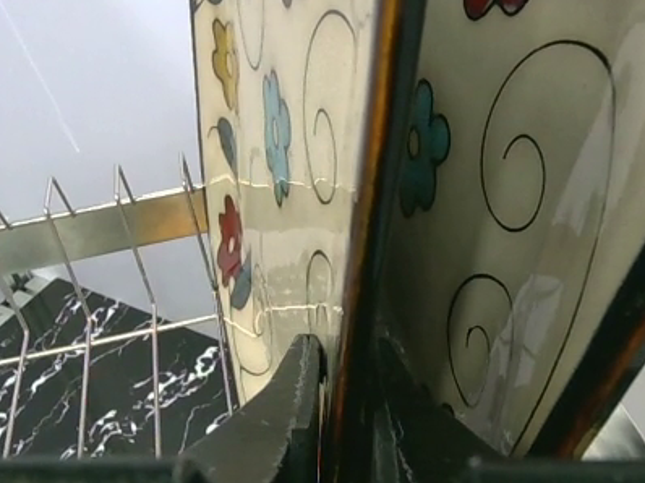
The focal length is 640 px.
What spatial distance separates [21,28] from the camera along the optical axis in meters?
0.551

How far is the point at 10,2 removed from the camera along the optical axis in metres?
0.539

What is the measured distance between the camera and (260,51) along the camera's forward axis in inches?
6.86

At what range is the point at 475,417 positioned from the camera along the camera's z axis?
0.407 feet

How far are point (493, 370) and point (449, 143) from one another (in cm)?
4.5

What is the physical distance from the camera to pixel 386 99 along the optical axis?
3.29 inches

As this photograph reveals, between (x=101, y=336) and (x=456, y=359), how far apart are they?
69.1 cm

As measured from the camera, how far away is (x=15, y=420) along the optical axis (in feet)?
2.206

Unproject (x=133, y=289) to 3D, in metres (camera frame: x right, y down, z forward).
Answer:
(-0.226, 0.058, 0.770)

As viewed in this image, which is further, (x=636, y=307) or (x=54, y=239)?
(x=54, y=239)

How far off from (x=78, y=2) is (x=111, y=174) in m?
0.172

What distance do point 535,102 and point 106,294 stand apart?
0.776 meters

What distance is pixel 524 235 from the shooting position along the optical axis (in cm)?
10.8

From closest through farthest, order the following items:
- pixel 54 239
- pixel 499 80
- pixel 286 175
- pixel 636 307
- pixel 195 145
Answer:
pixel 636 307 < pixel 499 80 < pixel 286 175 < pixel 54 239 < pixel 195 145

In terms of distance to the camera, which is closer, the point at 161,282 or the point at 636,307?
the point at 636,307

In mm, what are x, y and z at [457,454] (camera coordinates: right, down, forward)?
(17, 27, 78)

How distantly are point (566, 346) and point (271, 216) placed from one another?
107 mm

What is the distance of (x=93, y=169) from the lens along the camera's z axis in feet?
2.075

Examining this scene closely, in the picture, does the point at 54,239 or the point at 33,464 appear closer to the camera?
the point at 33,464

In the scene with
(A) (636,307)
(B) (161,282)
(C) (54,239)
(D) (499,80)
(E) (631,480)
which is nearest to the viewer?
(E) (631,480)

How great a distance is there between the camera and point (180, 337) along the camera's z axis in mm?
740

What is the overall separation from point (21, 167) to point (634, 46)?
72.2 cm

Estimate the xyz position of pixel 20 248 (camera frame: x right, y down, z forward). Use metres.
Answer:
(-0.146, 0.004, 0.311)
